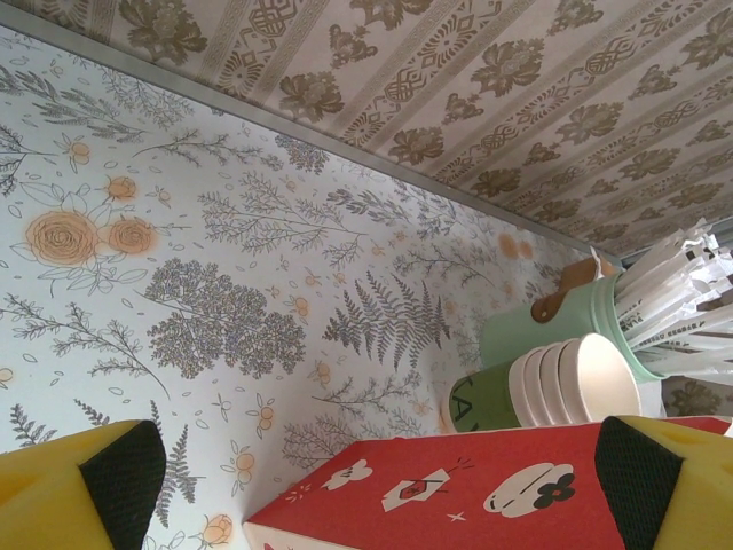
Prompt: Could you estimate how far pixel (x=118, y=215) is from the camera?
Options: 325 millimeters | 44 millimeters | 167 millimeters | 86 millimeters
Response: 325 millimeters

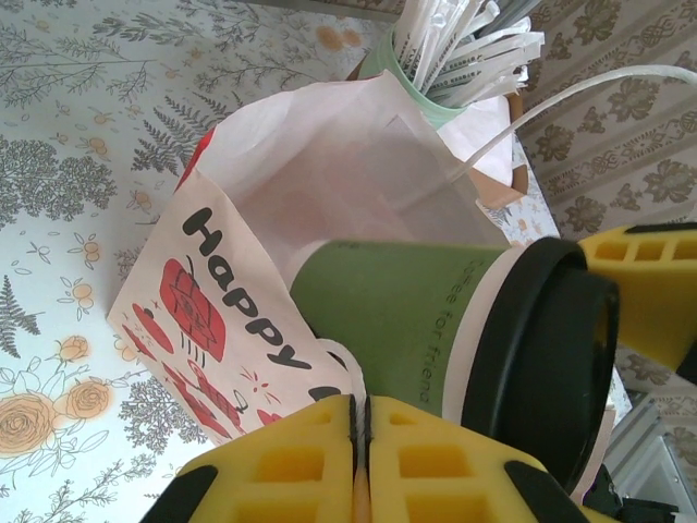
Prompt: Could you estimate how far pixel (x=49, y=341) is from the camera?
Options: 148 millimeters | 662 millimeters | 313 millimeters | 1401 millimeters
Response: 313 millimeters

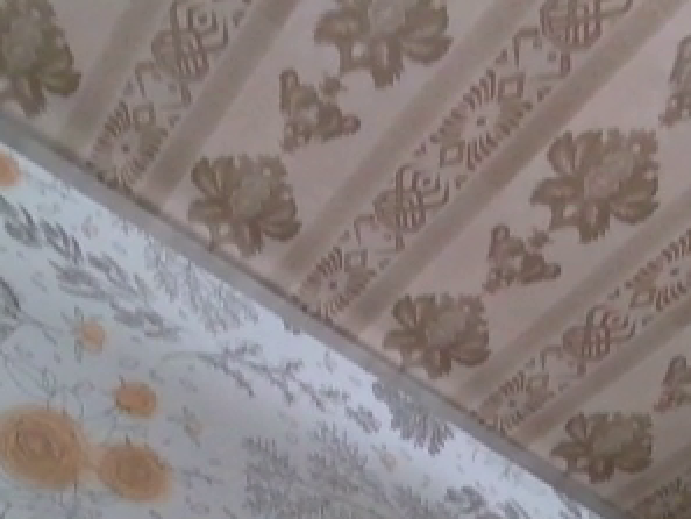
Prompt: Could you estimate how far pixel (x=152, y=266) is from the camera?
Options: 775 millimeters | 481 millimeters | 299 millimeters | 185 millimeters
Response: 481 millimeters

